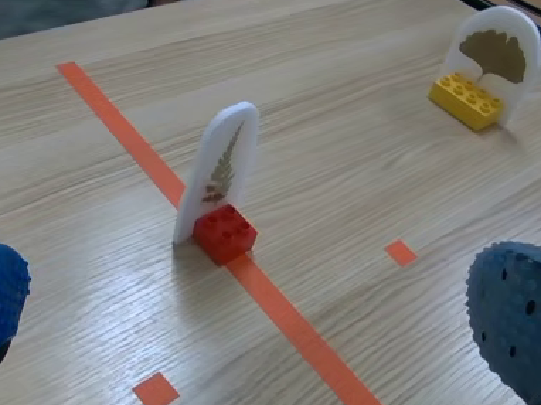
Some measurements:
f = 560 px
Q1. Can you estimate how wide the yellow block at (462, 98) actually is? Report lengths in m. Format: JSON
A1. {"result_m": 0.038}

